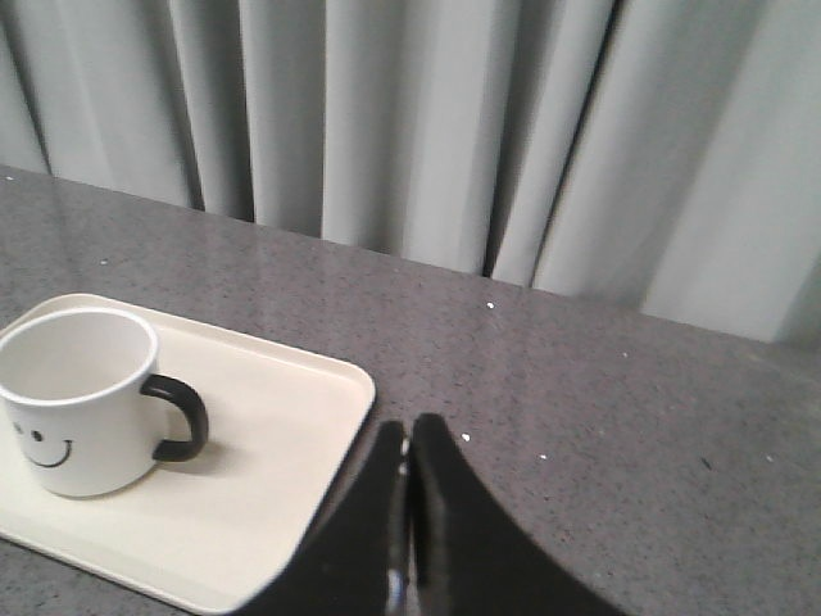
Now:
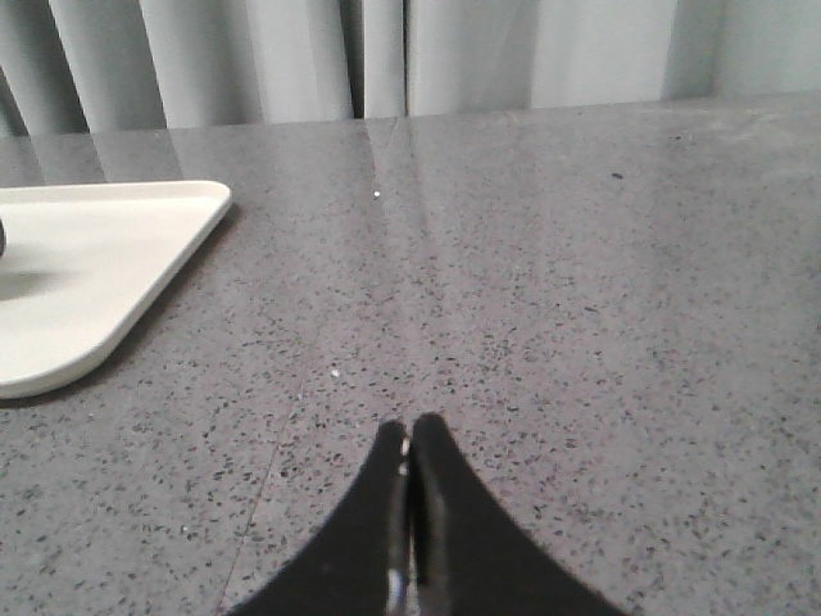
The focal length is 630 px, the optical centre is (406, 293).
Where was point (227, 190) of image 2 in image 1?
[371, 382]
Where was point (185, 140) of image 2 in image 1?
[336, 265]
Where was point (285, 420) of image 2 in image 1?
out of view
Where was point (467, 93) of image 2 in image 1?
[591, 281]
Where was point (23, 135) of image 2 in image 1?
[199, 209]
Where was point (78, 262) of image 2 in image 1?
[248, 439]
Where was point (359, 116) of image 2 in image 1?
[488, 274]
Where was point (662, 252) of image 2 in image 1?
[720, 596]
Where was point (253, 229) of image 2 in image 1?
hidden
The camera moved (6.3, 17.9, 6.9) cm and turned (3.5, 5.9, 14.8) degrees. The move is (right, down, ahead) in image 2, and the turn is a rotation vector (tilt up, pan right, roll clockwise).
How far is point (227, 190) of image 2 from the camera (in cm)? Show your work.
Match in image 1: (371, 382)
Lens distortion: small
Without the rotation = (371, 382) rotated by (-3.5, -5.9, -14.8) degrees = (335, 437)
Disparity in y = 437 - 190 = 247 px
Pixels from centre = 437 - 293 = 144 px
Depth = (focal length * move down - pixels from centre * move ahead) / disparity = (630 * 17.9 - 144 * 6.9) / 247 = (11277 - 993.6) / 247 = 10283.4 / 247 = 41.6 cm
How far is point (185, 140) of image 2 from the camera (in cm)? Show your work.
Match in image 1: (336, 265)
Lens distortion: small
Without the rotation = (336, 265) rotated by (-3.5, -5.9, -14.8) degrees = (270, 331)
Disparity in y = 331 - 140 = 191 px
Pixels from centre = 331 - 293 = 38 px
Depth = (focal length * move down - pixels from centre * move ahead) / disparity = (630 * 17.9 - 38 * 6.9) / 191 = (11277 - 262.2) / 191 = 11014.8 / 191 = 57.7 cm
